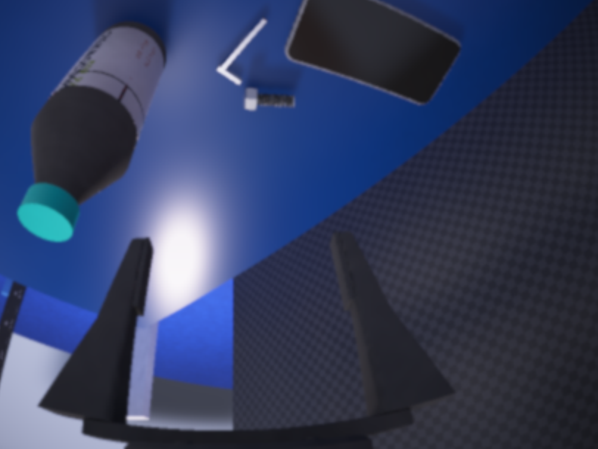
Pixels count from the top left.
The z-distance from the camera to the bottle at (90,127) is 14 centimetres.
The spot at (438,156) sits 69 centimetres from the camera.
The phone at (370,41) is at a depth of 26 centimetres.
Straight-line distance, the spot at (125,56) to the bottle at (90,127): 7 centimetres.
